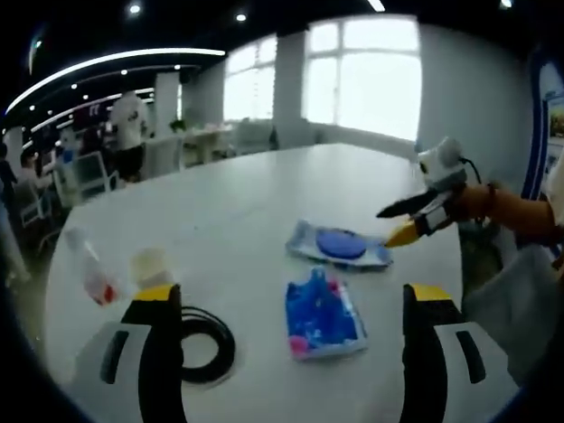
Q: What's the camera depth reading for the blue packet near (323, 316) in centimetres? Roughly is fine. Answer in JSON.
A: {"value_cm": 23}
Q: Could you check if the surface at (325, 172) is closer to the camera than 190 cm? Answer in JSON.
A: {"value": true}
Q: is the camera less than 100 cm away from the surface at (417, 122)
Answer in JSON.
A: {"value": false}
